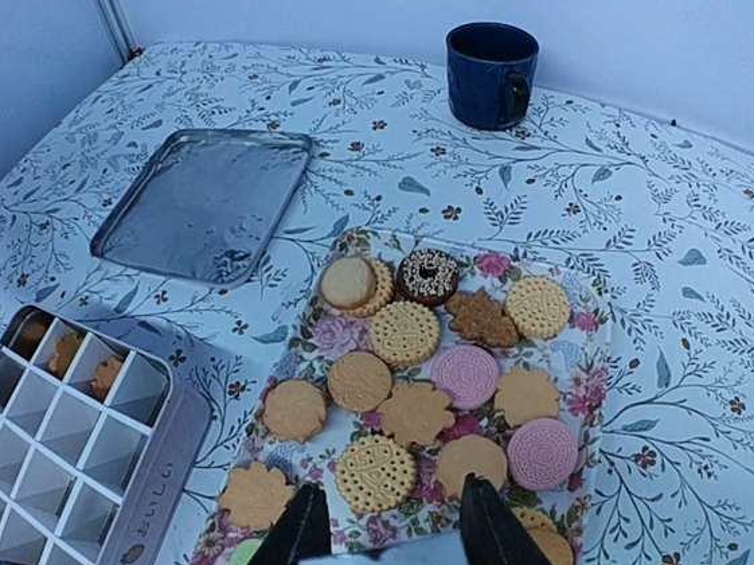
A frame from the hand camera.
If I poke the metal tray located at <203, 207> on its right side, will it slide toward the centre of the photo?
no

In a left-right flipped copy of this image, is the gripper to the left or right of the dark brown cookie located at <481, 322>?
right

